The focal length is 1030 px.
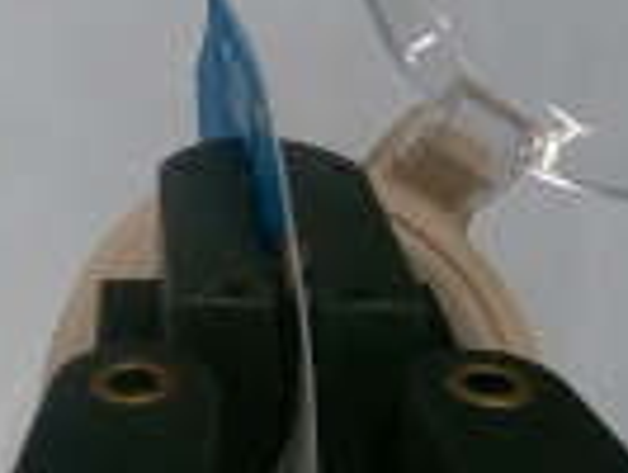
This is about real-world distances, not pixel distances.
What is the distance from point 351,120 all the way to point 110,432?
0.759 feet

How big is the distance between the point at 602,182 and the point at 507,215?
0.14 m

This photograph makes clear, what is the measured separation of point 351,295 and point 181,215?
2.3 cm

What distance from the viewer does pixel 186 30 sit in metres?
0.29

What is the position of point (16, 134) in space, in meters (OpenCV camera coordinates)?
(-0.077, -0.026, 0.256)

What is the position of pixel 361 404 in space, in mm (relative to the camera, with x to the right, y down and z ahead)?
(4, 14, 89)

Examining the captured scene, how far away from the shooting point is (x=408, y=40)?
160mm

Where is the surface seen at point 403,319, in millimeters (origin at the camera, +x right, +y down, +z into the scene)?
(7, 7, 89)

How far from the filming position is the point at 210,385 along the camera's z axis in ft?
0.26

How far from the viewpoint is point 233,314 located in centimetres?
8.8

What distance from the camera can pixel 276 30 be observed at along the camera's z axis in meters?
0.30

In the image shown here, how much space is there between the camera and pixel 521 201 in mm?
306

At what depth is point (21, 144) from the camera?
0.26m

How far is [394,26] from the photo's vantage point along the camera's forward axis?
0.518ft

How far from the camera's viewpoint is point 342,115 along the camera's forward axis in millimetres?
296

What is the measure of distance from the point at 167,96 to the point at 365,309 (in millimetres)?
198
